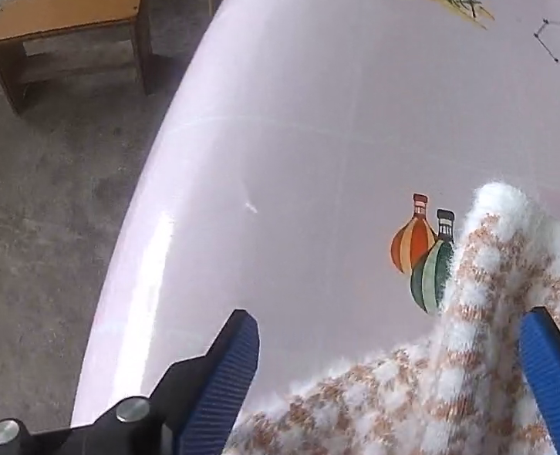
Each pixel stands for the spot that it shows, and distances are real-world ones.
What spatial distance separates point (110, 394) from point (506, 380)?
0.14 m

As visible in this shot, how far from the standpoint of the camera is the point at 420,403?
13.0cm

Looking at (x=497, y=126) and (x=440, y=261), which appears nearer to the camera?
(x=440, y=261)

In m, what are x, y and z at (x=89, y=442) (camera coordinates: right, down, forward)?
(-0.035, 0.037, 0.073)

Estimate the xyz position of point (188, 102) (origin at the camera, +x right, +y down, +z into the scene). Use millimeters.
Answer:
(-47, -60, 225)

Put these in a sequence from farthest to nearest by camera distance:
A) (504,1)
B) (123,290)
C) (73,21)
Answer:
(73,21), (504,1), (123,290)

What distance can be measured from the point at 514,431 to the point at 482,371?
23 millimetres

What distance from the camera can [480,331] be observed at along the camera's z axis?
13.5 cm

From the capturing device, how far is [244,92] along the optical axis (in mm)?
217

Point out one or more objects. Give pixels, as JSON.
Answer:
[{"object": "low wooden stool", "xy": [72, 32]}]

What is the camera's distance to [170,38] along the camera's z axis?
3.017ft

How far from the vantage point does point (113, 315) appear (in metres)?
0.17

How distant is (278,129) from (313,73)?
4.0 cm

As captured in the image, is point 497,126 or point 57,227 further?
point 57,227

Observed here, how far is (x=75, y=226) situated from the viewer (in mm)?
717

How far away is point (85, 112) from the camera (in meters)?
0.82

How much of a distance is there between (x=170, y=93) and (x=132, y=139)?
0.12 meters

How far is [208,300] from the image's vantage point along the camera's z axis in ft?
0.55
